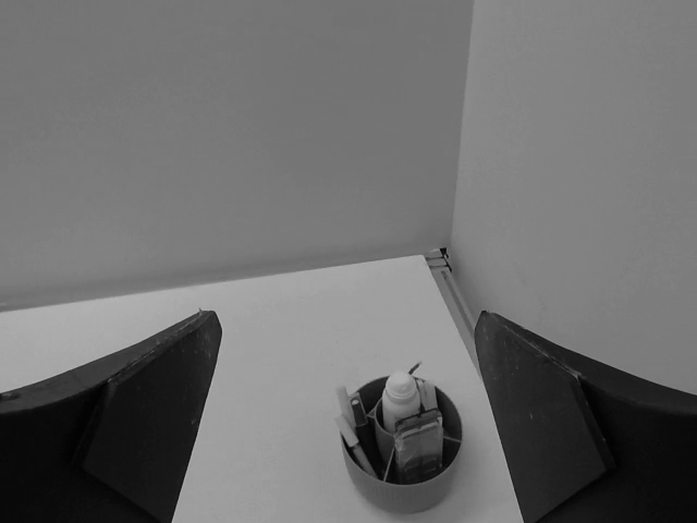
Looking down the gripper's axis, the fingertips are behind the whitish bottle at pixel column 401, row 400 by 4 inches.
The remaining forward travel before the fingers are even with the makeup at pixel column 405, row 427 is 3 inches.
